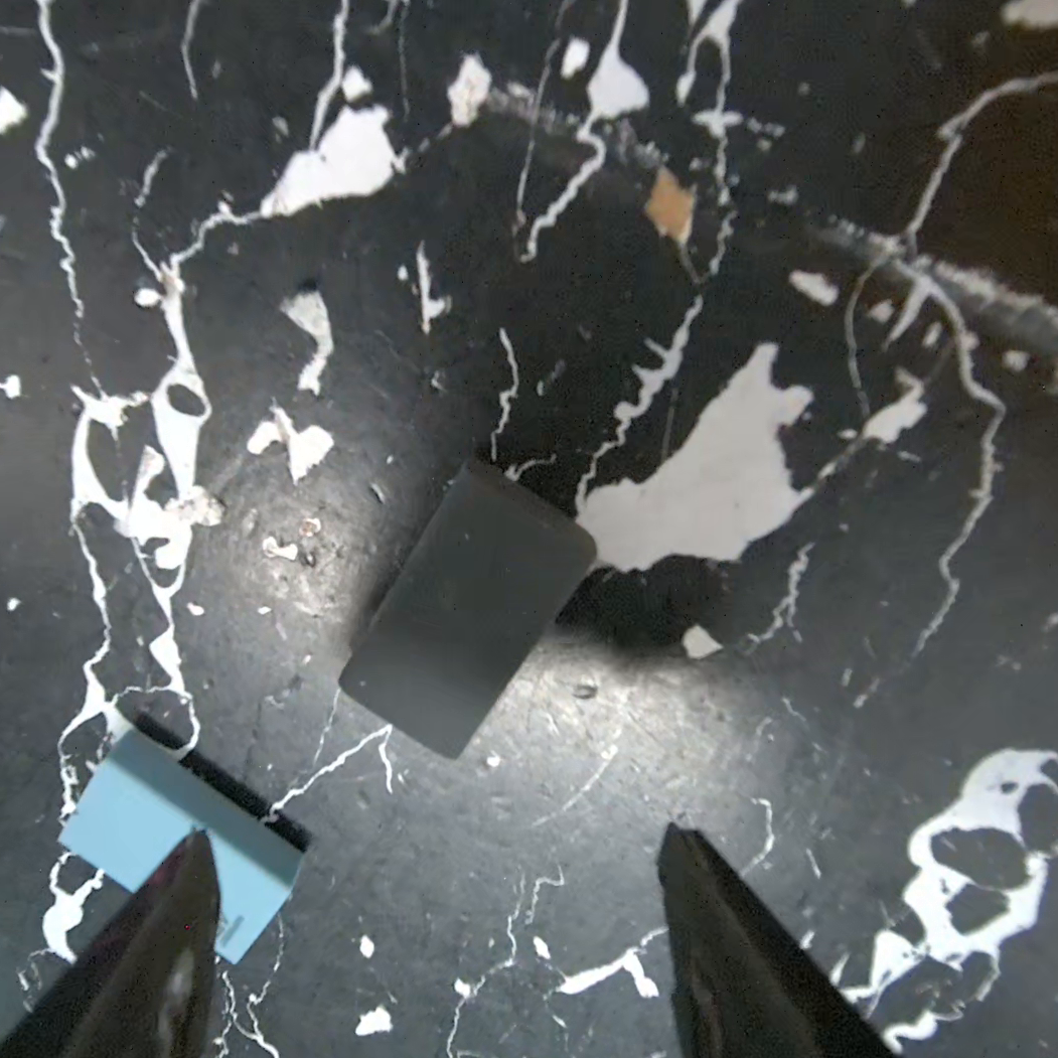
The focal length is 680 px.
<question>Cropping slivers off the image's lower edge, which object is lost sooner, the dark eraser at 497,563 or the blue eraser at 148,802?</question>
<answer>The blue eraser</answer>
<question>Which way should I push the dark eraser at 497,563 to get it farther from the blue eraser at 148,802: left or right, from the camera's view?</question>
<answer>Right</answer>
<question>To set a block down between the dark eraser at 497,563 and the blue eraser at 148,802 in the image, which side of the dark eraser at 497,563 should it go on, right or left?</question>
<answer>Left</answer>
